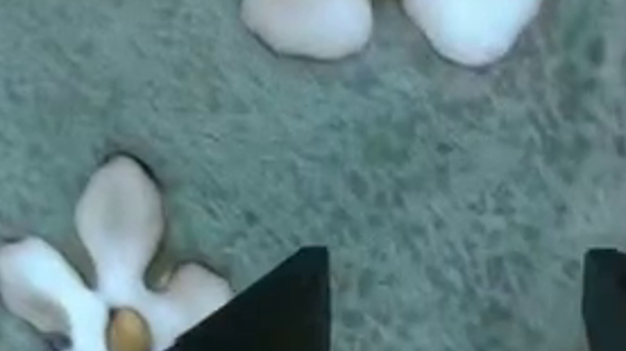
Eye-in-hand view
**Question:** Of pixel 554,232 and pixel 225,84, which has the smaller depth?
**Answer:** pixel 554,232

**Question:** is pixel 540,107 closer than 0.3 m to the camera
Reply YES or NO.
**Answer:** YES.

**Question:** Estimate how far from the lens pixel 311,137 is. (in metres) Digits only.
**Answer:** 0.157

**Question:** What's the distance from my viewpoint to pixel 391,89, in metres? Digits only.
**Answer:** 0.149

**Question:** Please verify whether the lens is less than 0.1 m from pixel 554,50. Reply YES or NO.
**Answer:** NO.

